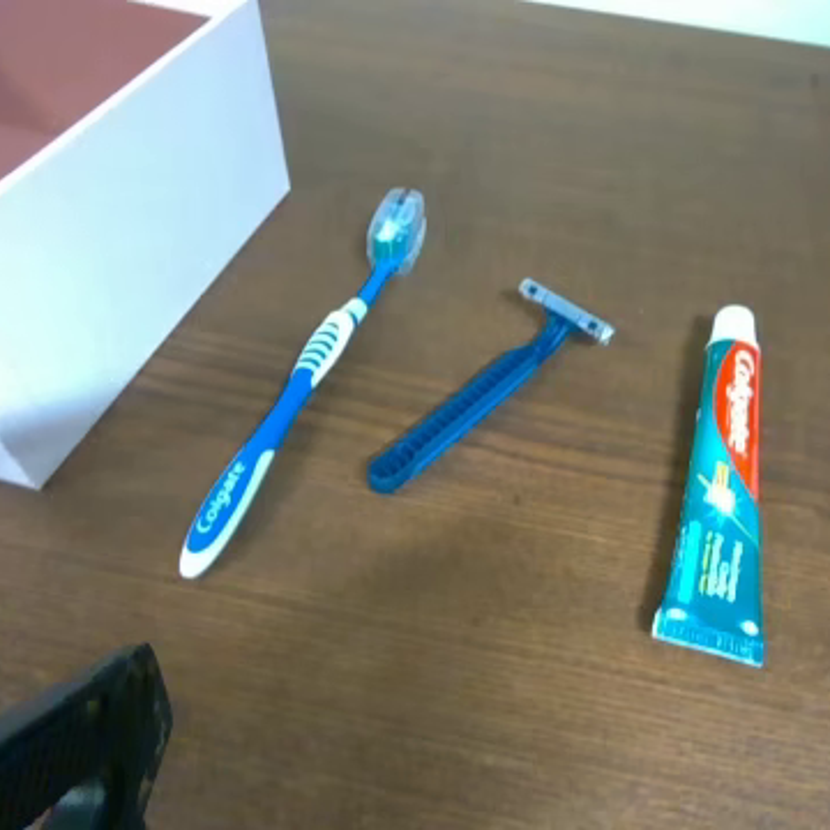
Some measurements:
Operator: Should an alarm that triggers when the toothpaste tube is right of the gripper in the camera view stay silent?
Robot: no
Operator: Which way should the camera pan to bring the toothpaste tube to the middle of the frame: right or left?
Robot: right
